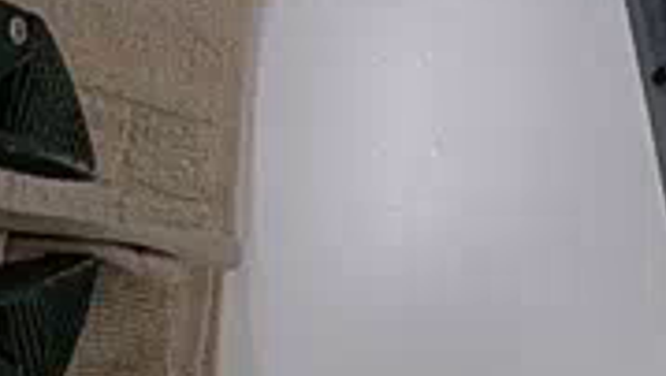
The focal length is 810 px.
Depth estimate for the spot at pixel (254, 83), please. 0.295 metres.
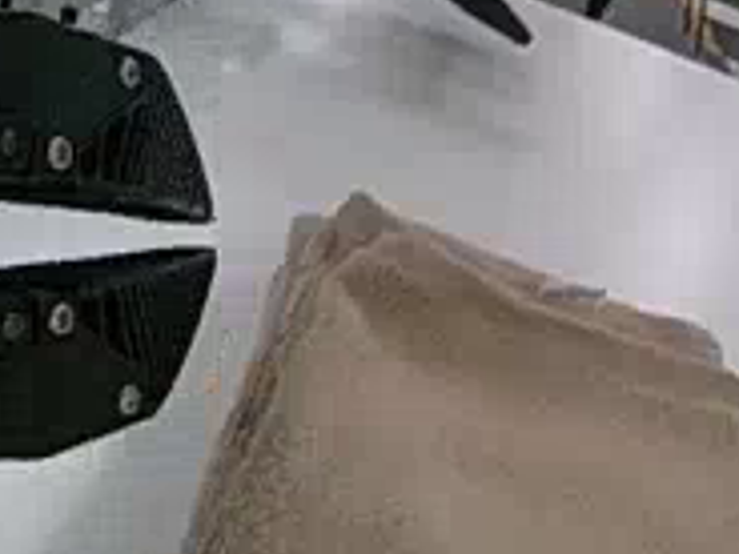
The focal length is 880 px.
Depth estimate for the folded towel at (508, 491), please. 0.270 metres.
